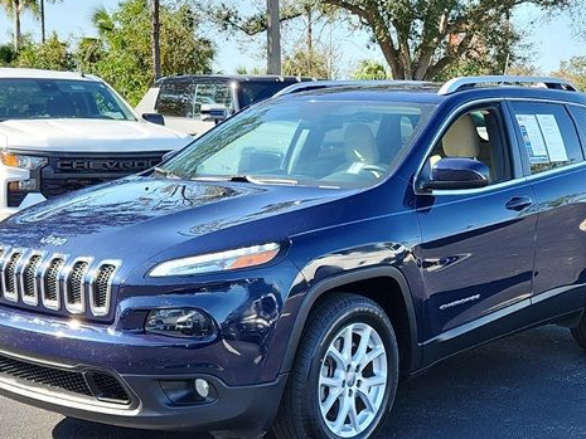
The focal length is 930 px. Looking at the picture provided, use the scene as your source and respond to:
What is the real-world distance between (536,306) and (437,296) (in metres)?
1.01

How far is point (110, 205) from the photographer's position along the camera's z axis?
14.4ft

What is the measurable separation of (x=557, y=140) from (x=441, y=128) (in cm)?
122

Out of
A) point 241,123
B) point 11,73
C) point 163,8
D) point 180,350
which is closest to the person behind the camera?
point 180,350

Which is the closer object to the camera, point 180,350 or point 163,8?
point 180,350

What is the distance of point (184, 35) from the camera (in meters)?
26.8

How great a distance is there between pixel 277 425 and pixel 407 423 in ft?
3.09

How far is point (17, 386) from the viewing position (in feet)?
13.1

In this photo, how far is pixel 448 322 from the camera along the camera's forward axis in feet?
15.1

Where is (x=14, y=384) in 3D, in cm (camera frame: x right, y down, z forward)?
(-119, 71, 400)

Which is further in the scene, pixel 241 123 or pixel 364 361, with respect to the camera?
pixel 241 123

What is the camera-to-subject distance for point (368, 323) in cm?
418

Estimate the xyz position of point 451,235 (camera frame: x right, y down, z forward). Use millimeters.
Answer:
(780, 80, 4563)

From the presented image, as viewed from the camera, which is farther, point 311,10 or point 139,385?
point 311,10

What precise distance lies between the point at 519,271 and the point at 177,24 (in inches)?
845

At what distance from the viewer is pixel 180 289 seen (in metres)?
3.62

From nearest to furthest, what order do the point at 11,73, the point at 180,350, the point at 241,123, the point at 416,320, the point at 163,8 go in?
the point at 180,350, the point at 416,320, the point at 241,123, the point at 11,73, the point at 163,8

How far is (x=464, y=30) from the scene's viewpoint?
81.6 feet

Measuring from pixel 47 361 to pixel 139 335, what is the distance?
44 centimetres

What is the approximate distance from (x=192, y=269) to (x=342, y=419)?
100 centimetres

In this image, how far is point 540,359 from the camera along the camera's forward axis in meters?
5.87

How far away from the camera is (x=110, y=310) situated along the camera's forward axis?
3.67m

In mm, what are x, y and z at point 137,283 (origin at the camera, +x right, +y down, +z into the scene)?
(-603, 250, 3638)
